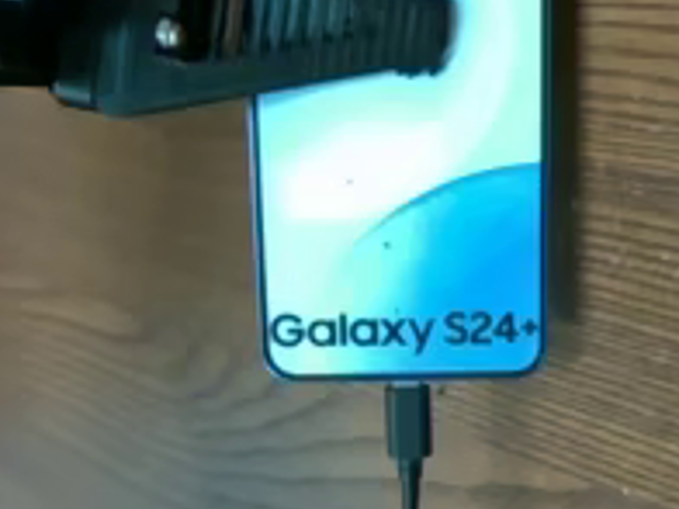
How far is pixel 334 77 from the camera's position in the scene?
0.281 m

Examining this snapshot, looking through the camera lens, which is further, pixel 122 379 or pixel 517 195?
pixel 122 379

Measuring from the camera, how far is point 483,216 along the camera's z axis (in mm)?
287

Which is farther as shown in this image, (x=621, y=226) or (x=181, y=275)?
(x=181, y=275)

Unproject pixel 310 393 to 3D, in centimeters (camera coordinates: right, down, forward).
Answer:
(-0.9, 5.1, 42.1)

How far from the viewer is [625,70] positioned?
0.287m

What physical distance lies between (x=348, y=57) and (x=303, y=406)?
0.180 metres

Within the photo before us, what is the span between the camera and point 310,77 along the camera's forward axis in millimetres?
281

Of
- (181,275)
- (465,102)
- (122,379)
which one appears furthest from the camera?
(122,379)

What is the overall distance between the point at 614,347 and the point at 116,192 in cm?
28.3

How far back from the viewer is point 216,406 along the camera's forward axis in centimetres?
47.5

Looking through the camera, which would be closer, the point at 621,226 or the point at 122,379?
the point at 621,226

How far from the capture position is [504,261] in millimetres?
288

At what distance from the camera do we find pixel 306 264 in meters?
0.295

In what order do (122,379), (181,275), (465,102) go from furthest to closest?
1. (122,379)
2. (181,275)
3. (465,102)

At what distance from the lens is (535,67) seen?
0.280 metres

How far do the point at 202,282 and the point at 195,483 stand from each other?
9.2 centimetres

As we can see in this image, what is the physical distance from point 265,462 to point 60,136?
0.645 ft

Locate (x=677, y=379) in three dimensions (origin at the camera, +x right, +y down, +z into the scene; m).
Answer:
(0.088, 0.032, 0.284)

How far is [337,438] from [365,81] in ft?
0.538

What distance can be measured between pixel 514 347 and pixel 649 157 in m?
0.061

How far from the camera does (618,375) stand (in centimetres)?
29.9

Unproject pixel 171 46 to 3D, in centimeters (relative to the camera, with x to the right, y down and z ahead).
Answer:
(-3.6, -4.7, 27.5)
